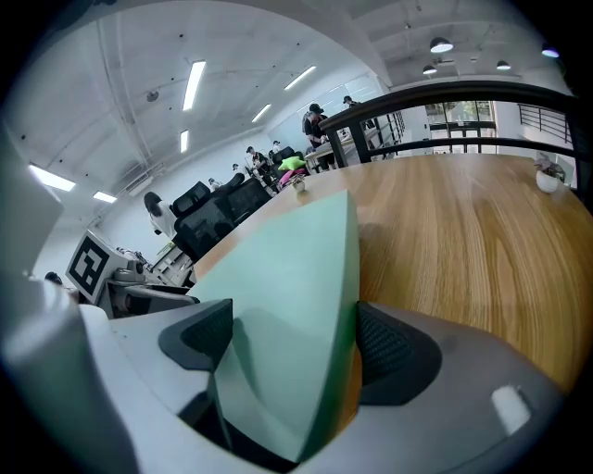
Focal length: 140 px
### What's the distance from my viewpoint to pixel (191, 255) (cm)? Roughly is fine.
About 103 cm

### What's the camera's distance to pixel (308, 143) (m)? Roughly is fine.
About 5.22 m

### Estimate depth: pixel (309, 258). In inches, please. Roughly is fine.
About 4 in

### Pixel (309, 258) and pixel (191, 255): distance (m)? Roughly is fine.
About 1.31 m

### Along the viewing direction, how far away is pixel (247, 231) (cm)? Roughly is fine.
About 54 cm

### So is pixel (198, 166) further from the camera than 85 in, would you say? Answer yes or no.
Yes

